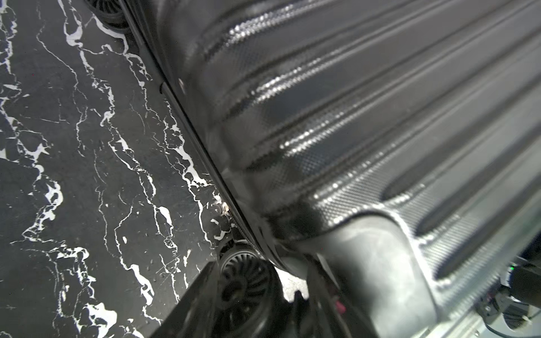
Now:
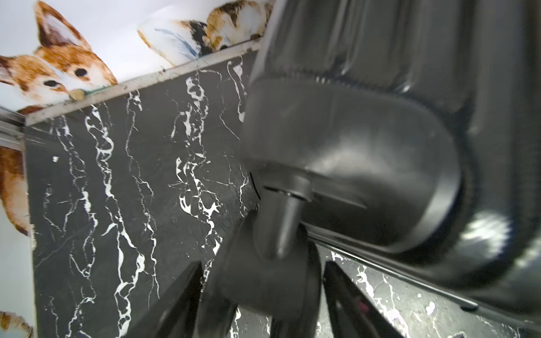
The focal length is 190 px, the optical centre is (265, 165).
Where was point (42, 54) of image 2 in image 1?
out of view
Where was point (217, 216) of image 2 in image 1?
[45, 157]
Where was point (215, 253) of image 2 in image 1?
[48, 197]
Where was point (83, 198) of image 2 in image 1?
out of view
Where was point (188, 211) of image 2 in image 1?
[2, 155]
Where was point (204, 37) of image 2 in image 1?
out of view
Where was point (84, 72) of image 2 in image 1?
out of view
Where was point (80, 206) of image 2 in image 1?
out of view
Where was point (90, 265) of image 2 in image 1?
out of view
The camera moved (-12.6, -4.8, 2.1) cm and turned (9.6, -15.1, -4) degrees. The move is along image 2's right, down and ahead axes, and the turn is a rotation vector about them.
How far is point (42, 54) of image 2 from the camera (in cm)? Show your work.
Same point in image 1: out of view, so can't triangulate
Depth by eye ≈ 26.9 cm
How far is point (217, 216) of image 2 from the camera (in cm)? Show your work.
Same point in image 1: (45, 157)
Lens distortion: small
Without the rotation = (45, 157) rotated by (-9.6, 15.1, 4) degrees = (136, 177)
Parallax in x = 136 − 217 = -81 px
Pixels from centre = 136 − 265 = -129 px
Depth = (focal length × move right − pixels from centre × move ahead) ÷ parallax = (190 × (-12.6) − (-129) × 2.1) ÷ (-81) = (-2394 − (-270.9)) ÷ (-81) = -2123.1 ÷ (-81) = 26.2 cm
